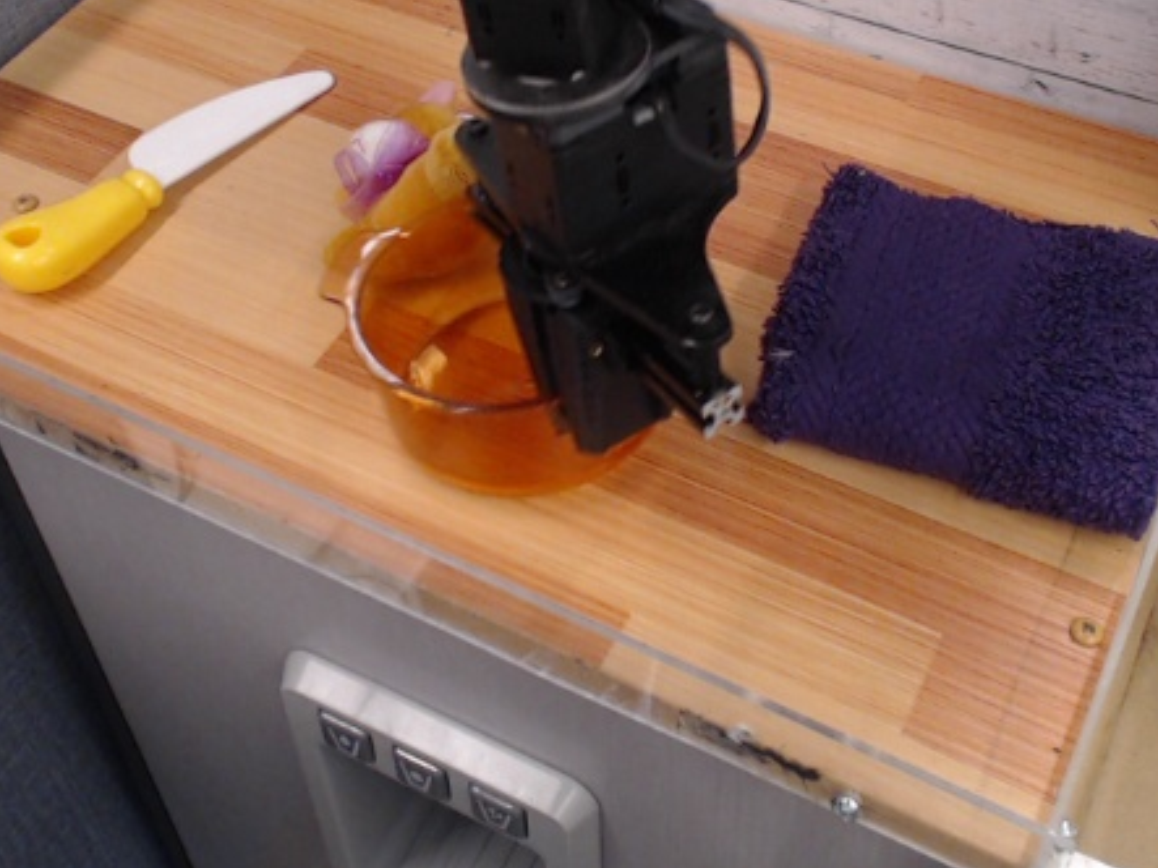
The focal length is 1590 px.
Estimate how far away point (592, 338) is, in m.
0.352
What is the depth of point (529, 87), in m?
0.321
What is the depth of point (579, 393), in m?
0.373
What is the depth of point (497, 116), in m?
0.322
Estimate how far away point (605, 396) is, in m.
0.365
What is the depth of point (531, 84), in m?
0.321
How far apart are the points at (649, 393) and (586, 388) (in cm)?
2.8
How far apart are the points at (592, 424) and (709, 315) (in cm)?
6.0
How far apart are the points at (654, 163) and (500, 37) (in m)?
0.047
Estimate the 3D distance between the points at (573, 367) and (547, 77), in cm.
7.7
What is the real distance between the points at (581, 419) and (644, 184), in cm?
6.8
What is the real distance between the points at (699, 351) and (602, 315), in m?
0.031
